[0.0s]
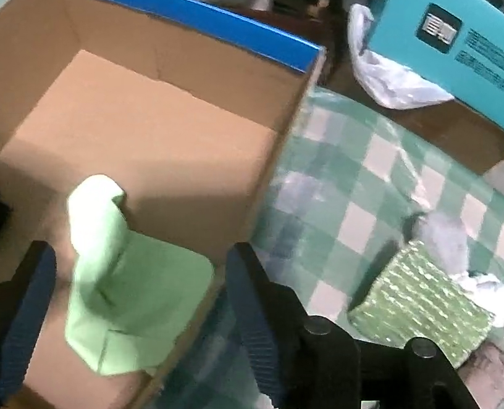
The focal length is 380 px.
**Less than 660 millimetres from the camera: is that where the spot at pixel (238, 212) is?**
Yes

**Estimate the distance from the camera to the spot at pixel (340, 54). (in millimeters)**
650

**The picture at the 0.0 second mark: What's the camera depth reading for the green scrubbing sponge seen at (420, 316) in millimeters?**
256

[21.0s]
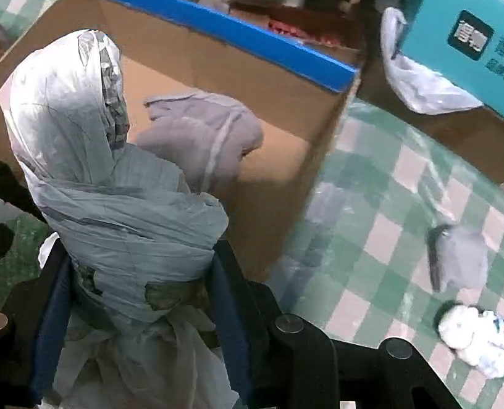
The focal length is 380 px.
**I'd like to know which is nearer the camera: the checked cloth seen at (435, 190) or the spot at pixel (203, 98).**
spot at pixel (203, 98)

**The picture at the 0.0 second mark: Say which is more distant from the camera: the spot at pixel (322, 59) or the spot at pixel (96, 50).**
spot at pixel (96, 50)

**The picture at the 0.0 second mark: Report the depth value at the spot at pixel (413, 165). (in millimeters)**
332

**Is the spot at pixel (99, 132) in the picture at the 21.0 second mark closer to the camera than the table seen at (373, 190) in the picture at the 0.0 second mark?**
Yes

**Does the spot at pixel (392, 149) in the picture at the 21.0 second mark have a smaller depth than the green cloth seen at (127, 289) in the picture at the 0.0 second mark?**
No

